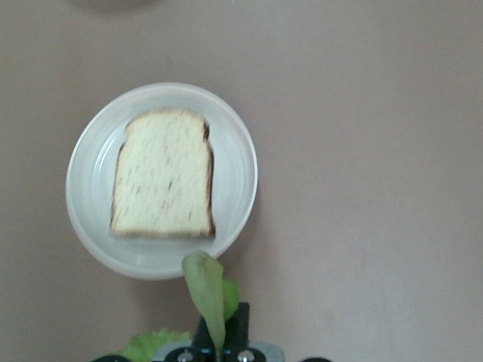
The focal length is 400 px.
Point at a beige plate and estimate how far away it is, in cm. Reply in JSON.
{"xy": [236, 196], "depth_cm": 41.0}
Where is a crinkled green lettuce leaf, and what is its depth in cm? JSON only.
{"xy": [206, 296], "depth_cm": 15.2}
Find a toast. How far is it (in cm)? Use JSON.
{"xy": [166, 189], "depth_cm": 41.1}
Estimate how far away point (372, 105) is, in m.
0.426
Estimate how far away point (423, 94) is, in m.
0.423
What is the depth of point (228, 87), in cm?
44.5
